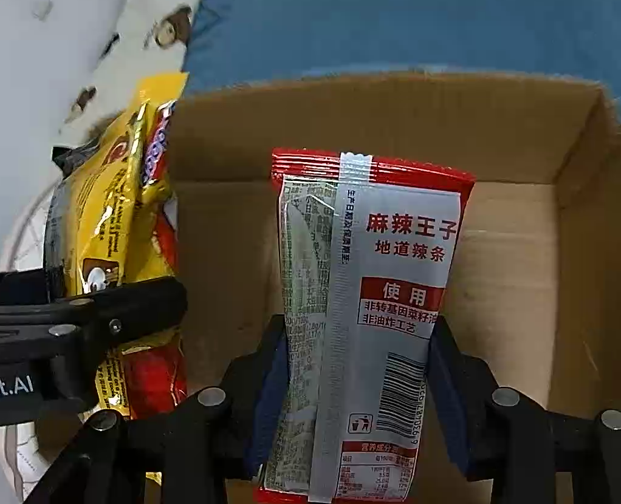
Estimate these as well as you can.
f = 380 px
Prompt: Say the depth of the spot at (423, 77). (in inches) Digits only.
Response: 6.0

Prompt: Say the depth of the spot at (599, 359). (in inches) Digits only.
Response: 5.6

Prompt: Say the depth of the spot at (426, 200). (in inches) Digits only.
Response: 3.7

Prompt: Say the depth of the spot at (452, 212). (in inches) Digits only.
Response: 3.7

